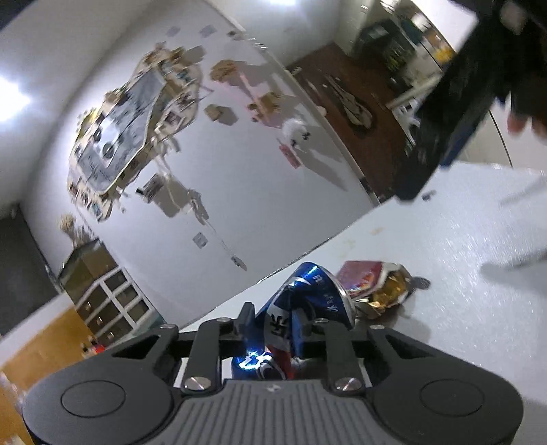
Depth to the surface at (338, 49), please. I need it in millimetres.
2290 millimetres from the camera.
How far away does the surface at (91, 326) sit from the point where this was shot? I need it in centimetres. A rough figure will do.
Its depth is about 102 centimetres.
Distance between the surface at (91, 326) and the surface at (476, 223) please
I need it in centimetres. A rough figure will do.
Around 146 centimetres.
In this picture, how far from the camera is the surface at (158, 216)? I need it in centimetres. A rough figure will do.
Around 103 centimetres.
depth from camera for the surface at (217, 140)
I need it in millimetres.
That's 897 millimetres.
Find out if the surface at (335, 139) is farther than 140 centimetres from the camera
No
